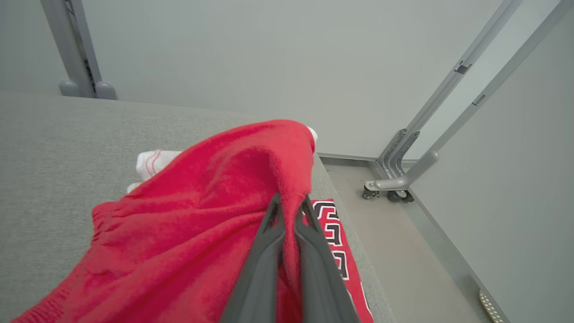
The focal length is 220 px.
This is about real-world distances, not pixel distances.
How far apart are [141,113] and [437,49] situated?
684mm

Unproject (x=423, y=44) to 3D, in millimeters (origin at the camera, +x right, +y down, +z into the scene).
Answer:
(342, -333, 538)

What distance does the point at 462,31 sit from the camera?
52.3 cm

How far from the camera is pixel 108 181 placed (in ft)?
0.688

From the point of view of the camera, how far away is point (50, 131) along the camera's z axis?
8.97 inches

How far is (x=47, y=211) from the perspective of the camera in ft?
0.573

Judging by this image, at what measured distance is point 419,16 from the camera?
48.5 centimetres

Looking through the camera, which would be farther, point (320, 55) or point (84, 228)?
point (320, 55)

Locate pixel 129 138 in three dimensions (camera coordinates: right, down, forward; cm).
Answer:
(-18.4, -4.7, 25.7)

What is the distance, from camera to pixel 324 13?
0.460 metres

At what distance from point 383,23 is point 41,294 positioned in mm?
671

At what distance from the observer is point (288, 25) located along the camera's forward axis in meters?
0.467

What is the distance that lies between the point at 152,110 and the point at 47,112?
11.2cm

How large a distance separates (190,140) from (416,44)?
0.582m

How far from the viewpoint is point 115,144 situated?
244 millimetres

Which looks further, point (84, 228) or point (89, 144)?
point (89, 144)

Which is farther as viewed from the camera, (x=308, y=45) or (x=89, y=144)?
(x=308, y=45)
